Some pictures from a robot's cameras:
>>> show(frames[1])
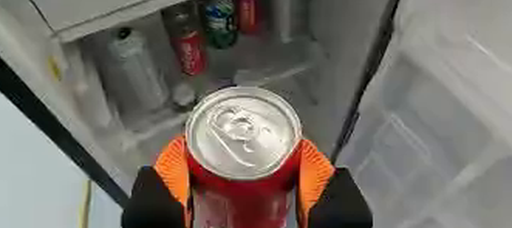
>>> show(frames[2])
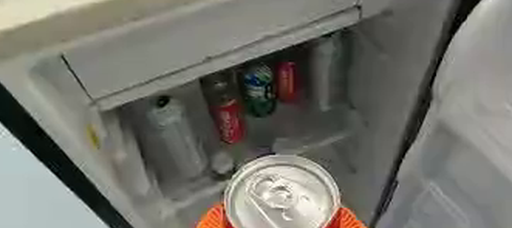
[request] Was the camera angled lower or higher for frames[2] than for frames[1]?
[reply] higher
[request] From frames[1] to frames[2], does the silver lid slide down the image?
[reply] yes
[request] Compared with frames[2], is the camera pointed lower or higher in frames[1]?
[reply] lower
